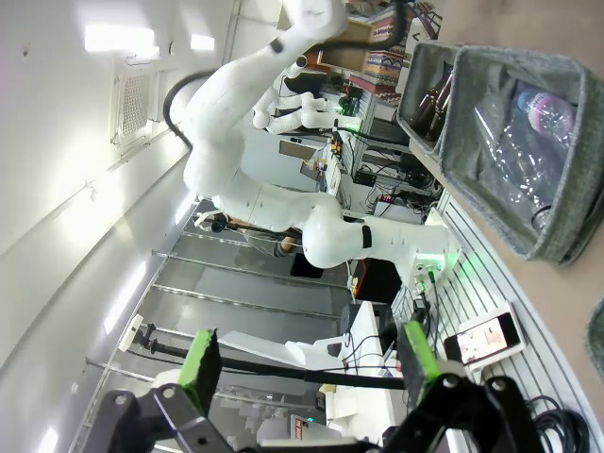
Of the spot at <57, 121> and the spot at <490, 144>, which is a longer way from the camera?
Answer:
spot at <57, 121>
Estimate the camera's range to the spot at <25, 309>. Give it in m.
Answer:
1.66
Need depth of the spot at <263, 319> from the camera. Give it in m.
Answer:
3.59
